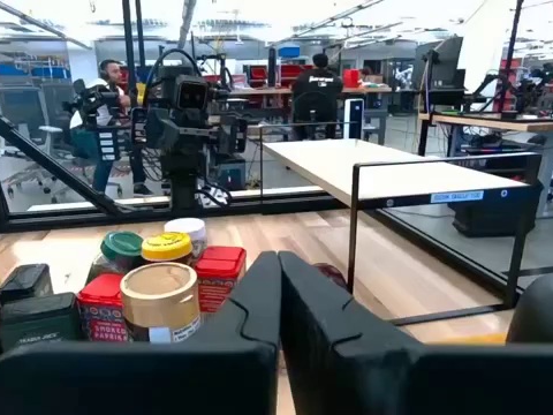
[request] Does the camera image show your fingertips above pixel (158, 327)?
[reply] Yes.
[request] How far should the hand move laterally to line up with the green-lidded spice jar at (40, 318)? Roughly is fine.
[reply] Probably 18 cm left.
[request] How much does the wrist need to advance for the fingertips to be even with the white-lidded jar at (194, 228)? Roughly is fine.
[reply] About 28 cm, forward only.
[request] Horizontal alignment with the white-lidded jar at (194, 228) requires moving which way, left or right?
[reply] The white-lidded jar at (194, 228)? left.
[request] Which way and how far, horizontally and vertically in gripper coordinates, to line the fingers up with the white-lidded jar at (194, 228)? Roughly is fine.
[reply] The gripper should go 7 cm left and 11 cm down.
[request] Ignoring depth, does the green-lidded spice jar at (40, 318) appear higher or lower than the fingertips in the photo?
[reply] In the photo, the green-lidded spice jar at (40, 318) appears lower than the fingertips.
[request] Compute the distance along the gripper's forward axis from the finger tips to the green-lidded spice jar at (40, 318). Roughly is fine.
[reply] Still 16 cm.
